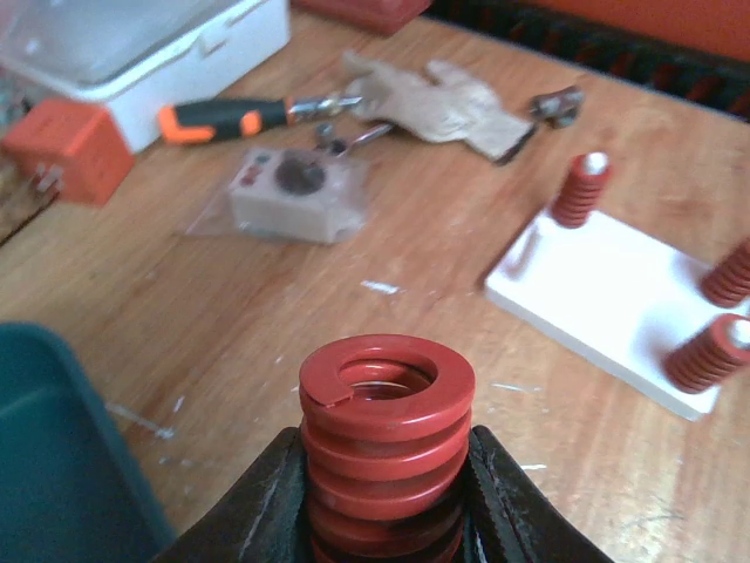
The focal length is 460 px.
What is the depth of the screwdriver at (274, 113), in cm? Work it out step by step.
True size ~ 19.1 cm
Edge pixels: (158, 127), (361, 103)
Size in the image = sqrt((361 - 158)**2 + (127 - 103)**2) = 204 px
Distance from the camera = focal length * true size / size in the image = 460 * 19.1 / 204 = 43.1 cm
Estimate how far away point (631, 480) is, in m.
0.268
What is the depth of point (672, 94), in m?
0.530
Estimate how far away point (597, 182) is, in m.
0.320
